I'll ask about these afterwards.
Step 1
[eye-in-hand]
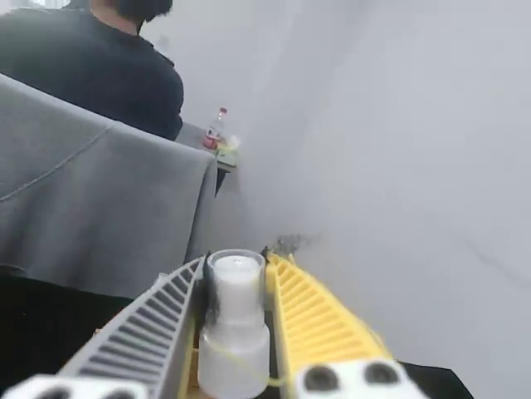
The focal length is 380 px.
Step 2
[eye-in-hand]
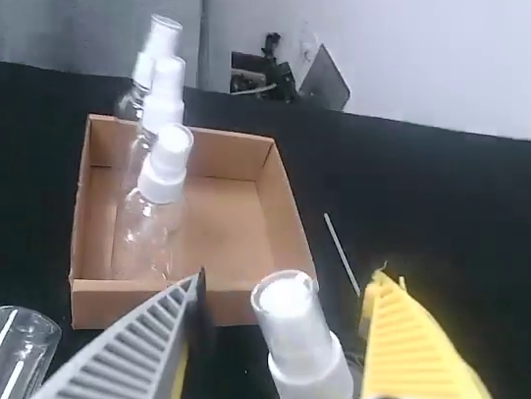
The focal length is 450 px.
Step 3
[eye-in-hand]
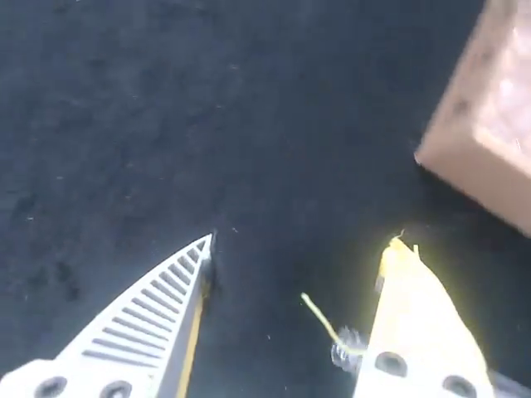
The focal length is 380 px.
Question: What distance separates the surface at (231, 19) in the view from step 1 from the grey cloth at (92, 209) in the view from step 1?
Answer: It comes to 1994 mm.

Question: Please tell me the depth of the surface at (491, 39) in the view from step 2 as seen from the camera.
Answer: 875 mm, roughly.

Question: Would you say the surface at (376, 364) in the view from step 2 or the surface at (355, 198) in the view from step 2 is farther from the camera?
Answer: That would be the surface at (355, 198) in the view from step 2.

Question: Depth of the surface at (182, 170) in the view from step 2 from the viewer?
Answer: Maybe 238 mm.

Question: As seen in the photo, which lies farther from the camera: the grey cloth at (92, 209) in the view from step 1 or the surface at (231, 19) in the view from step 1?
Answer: Farther: the surface at (231, 19) in the view from step 1

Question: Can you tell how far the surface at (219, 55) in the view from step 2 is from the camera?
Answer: Approximately 726 mm.

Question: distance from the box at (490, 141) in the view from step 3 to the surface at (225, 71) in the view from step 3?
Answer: The distance is about 148 mm.

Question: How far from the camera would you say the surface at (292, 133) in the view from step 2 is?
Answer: The camera is 499 mm from the surface at (292, 133) in the view from step 2.

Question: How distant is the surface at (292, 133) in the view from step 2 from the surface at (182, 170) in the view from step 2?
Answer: Approximately 277 mm.

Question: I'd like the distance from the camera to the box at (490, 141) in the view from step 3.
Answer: About 182 mm.

